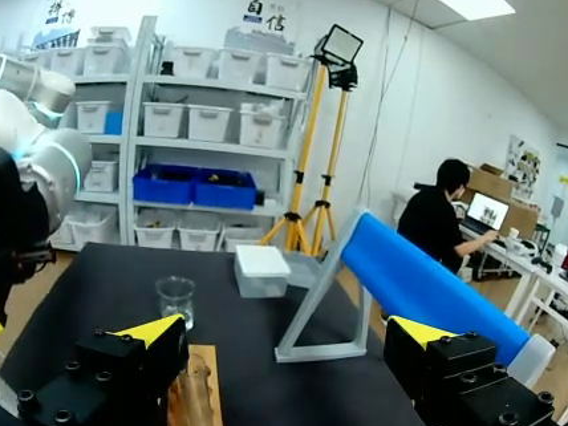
Farther one, the surface at [234, 339] or the surface at [527, 219]?
=> the surface at [527, 219]
Is the surface at [173, 19] more in the foreground than the surface at [470, 64]?
=> yes
Let me know the depth of the surface at [445, 5].
=> 5.6 feet
More than 18 feet between the camera and the surface at [234, 158]?
=> no
